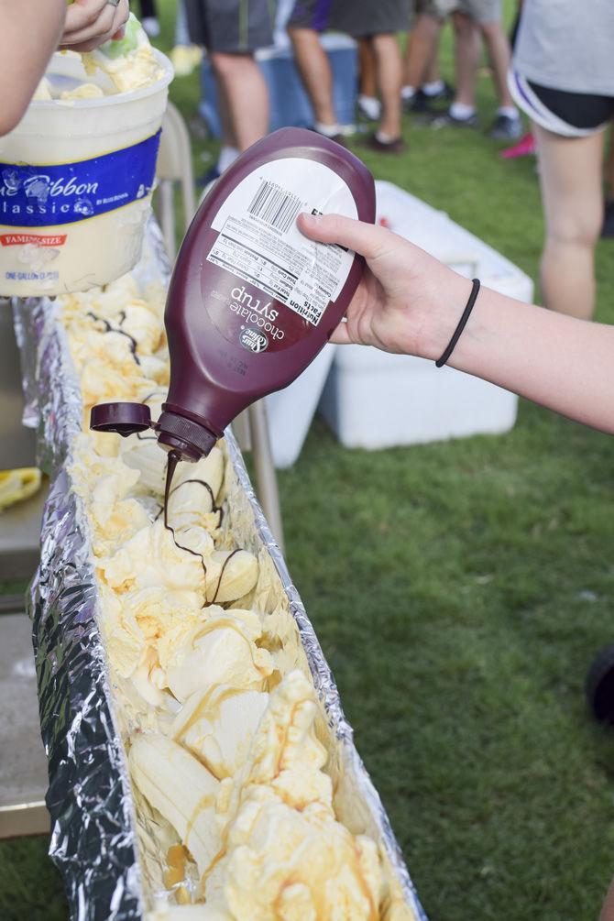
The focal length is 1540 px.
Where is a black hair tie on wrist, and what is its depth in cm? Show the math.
Position in the image: (460, 324)
Edges: (440, 367), (478, 279)
Span in pixels = sqrt((478 - 440)^2 + (367 - 279)^2) = 96 px
Real span: about 5.2 cm
Depth = focal length * real span / span in pixels = 1540 * 5.2 / 96 = 83.4 cm
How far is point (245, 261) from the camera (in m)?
0.741
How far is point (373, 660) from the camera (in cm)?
123.0
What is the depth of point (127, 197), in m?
0.813
